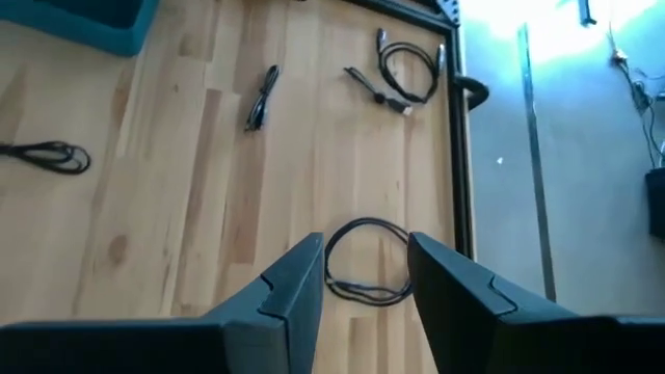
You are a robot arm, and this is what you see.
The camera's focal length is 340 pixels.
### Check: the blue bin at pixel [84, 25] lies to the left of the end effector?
Yes

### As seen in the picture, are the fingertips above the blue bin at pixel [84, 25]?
No

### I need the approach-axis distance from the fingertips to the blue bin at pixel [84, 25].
320 mm

